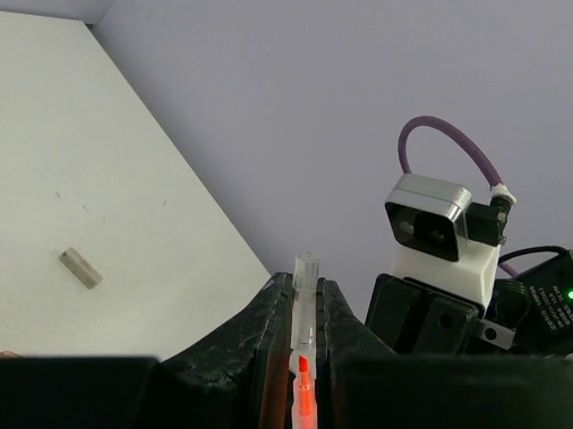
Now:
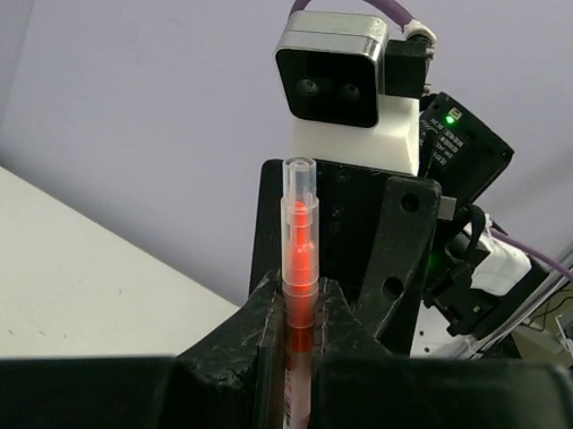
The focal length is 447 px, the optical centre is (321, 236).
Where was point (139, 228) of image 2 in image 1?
[200, 152]
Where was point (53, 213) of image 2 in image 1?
[129, 104]
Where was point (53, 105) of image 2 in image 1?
[170, 4]
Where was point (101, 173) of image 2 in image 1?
[186, 86]
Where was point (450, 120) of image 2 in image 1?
moved
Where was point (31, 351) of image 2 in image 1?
[69, 221]
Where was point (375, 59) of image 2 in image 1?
moved
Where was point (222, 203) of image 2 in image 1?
[290, 160]
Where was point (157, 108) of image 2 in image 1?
[269, 45]
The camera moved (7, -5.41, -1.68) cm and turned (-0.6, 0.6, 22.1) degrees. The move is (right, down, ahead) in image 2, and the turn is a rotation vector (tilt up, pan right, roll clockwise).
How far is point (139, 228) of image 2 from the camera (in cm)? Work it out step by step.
In image 1: (200, 152)
Lens distortion: small
With the camera's turn undone = (200, 152) rotated by (0.6, -0.6, -22.1) degrees = (171, 200)
Disparity in x = 171 - 139 = 32 px
Pixels from centre = 171 - 321 = -150 px
Depth = (focal length * move right - pixels from centre * move ahead) / disparity = (447 * 7 - (-150) * (-1.68)) / 32 = (3129 - 252) / 32 = 2877 / 32 = 89.9 cm
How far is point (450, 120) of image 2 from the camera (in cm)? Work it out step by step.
In image 1: it moved, so can't triangulate
Depth by eye ≈ 24.6 cm
